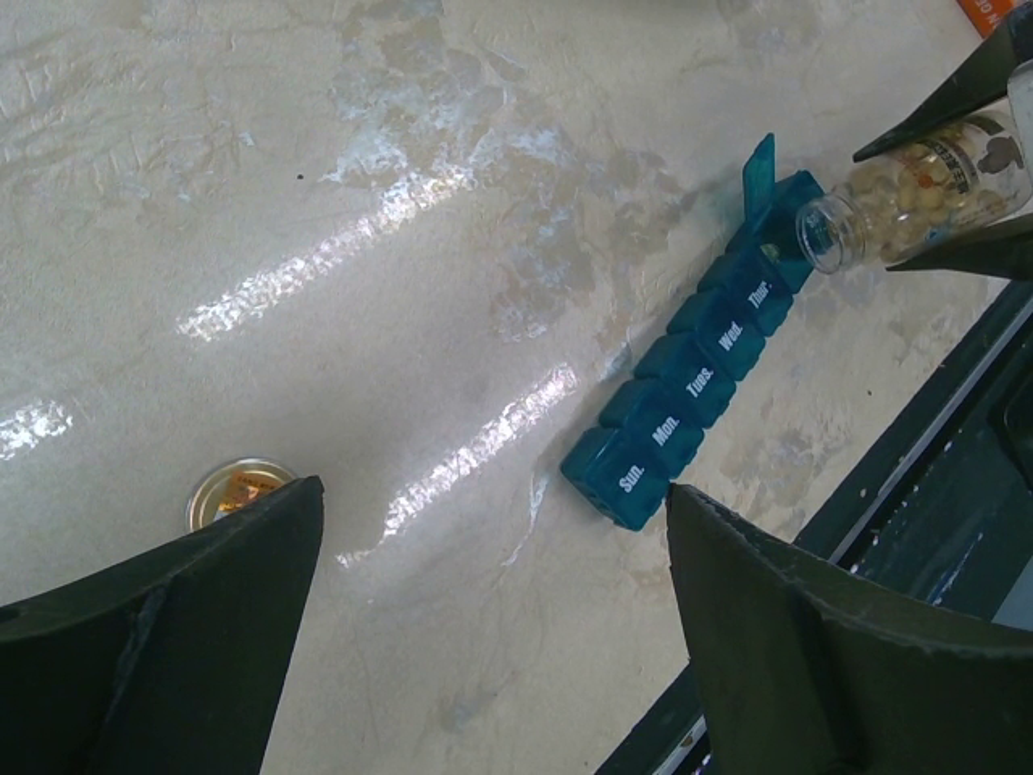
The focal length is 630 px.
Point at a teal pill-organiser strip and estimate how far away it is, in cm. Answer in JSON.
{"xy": [625, 460], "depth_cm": 26.1}
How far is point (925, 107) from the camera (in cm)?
26.1
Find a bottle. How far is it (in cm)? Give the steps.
Location: (956, 181)
Edge pixels: (892, 151), (932, 242)
Span in the image = √((932 − 892)² + (242 − 151)²) = 99 px
Physical span ≈ 4.4 cm
Depth = focal length × physical span / span in the image = 630 × 4.4 / 99 = 28.0 cm
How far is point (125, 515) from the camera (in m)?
0.20
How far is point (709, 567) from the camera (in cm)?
11.3
